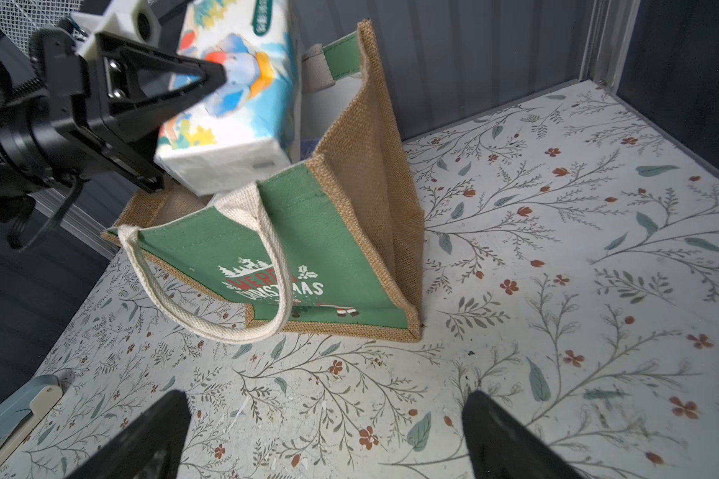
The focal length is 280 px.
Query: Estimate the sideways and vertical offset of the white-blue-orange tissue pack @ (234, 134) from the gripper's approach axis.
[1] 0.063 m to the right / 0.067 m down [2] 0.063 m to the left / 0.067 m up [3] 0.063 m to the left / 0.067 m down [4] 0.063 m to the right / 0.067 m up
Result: [2]
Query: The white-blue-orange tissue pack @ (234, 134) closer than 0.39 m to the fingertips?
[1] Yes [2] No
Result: [1]
